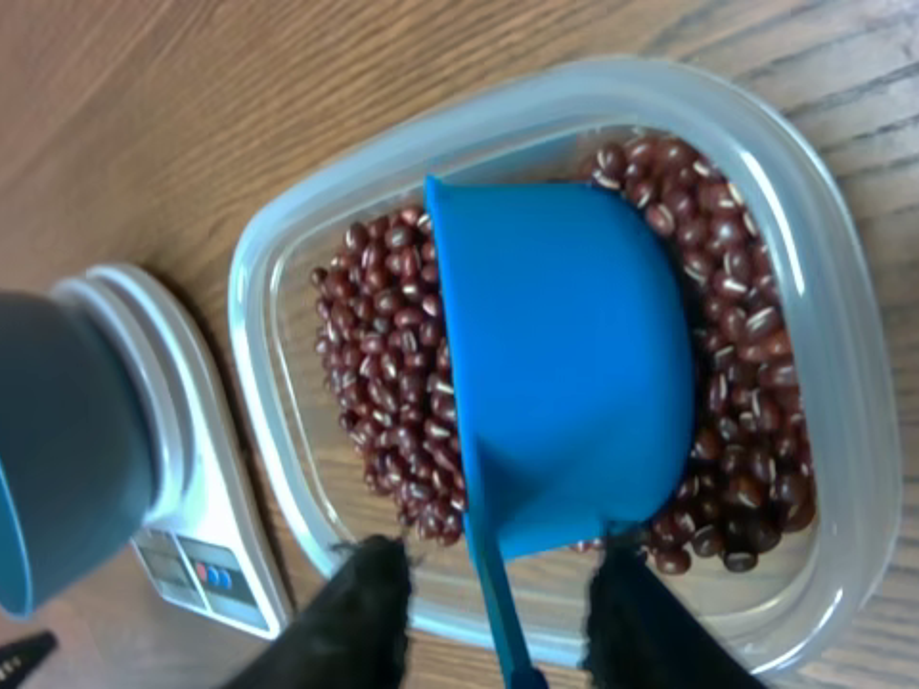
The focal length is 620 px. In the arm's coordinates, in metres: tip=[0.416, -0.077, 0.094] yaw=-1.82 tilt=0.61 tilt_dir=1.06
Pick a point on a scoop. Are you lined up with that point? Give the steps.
Scoop: pixel (561, 364)
Spot straight below the gripper: (582, 503)
Offset right in the picture ≈ -0.005 m
Offset up in the picture ≈ 0.025 m
Picture right, in the arm's axes = (cos(yaw), sin(yaw)) = (cos(-1.82), sin(-1.82)) = (-0.247, -0.969)
Picture up, in the arm's axes = (-sin(yaw), cos(yaw)) = (0.969, -0.247)
Move = offset right × picture right + offset up × picture up = -0.005 × (-0.247, -0.969) + 0.025 × (0.969, -0.247) = (0.025, -0.001) m
New position = tip + move = (0.416, -0.077) + (0.025, -0.001) = (0.441, -0.078) m
Length of the move = √(0.025² + (-0.001)²) = 0.025 m
Lined up (within 0.02 m)? 0.025 ≥ 0.02, so no
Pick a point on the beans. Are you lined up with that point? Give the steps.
Beans: pixel (372, 364)
Spot straight below the gripper: (582, 503)
Offset right in the picture ≈ -0.081 m
Offset up in the picture ≈ 0.004 m
Picture right, in the arm's axes = (cos(yaw), sin(yaw)) = (cos(-1.82), sin(-1.82)) = (-0.247, -0.969)
Picture up, in the arm's axes = (-sin(yaw), cos(yaw)) = (0.969, -0.247)
Move = offset right × picture right + offset up × picture up = -0.081 × (-0.247, -0.969) + 0.004 × (0.969, -0.247) = (0.024, 0.078) m
New position = tip + move = (0.416, -0.077) + (0.024, 0.078) = (0.440, 0.001) m
Length of the move = √(0.024² + 0.078²) = 0.082 m
Lined up (within 0.02 m)? 0.082 ≥ 0.02, so no
